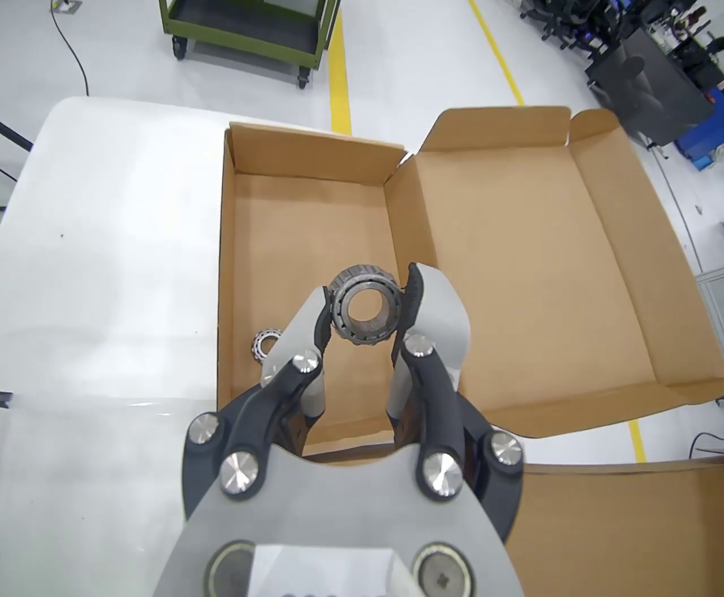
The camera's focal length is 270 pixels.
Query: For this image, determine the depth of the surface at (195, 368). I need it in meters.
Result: Roughly 0.257 m from the viewpoint.
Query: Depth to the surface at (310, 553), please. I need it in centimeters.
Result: Depth: 4.4 cm.
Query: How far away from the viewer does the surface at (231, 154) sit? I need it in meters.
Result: Roughly 0.297 m from the viewpoint.
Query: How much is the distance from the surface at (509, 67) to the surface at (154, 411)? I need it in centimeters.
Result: I'd say 285.7 cm.
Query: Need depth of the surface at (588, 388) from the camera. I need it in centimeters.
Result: It's about 25.1 cm away.
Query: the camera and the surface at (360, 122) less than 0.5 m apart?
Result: no
